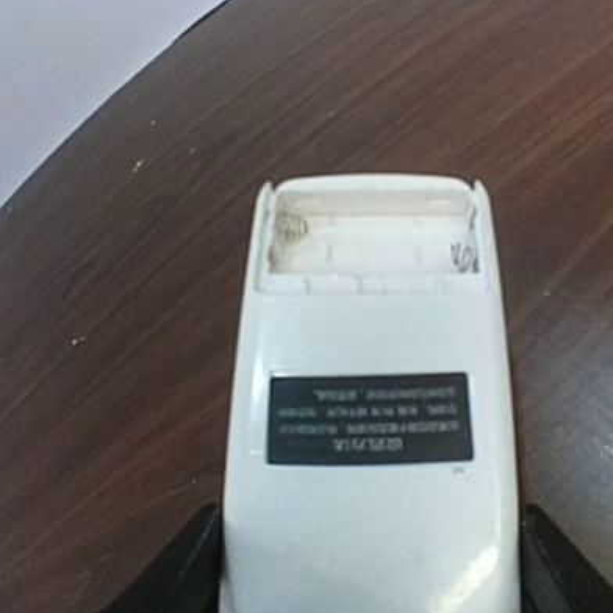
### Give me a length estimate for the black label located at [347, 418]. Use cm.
3.6 cm

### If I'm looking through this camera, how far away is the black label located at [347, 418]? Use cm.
9.2 cm

